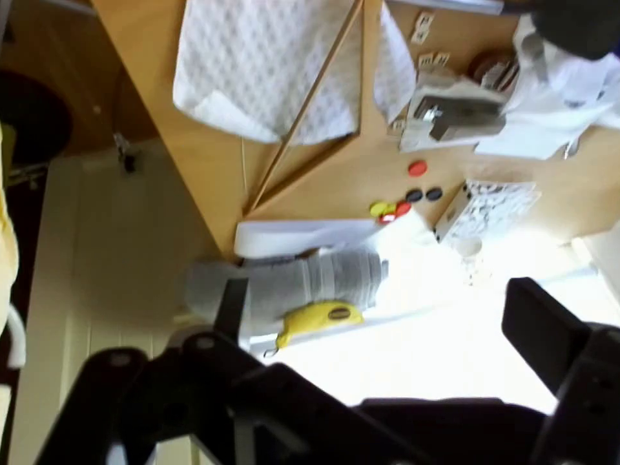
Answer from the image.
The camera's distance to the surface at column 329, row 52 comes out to 58.1 cm.
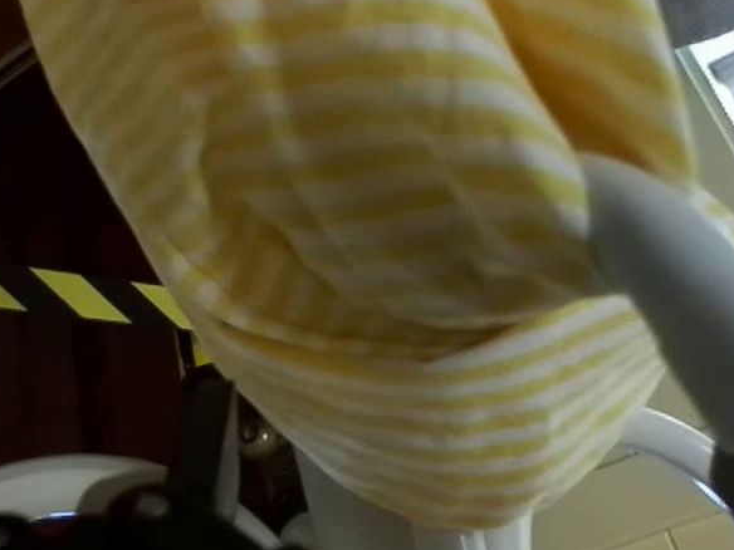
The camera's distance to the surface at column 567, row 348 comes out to 18.3 cm.
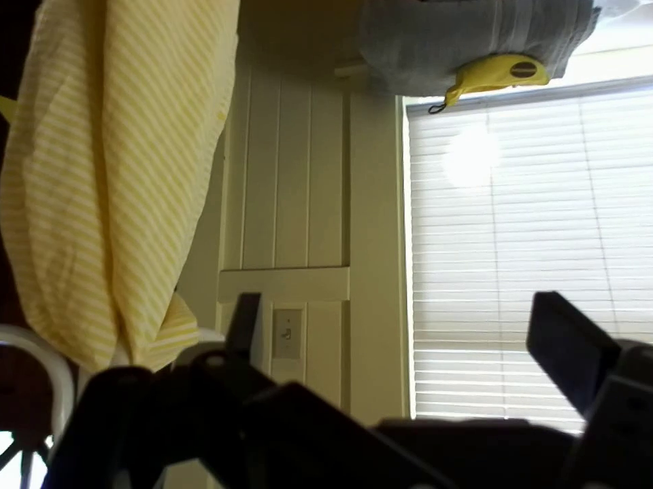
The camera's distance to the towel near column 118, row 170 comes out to 31.3 cm.
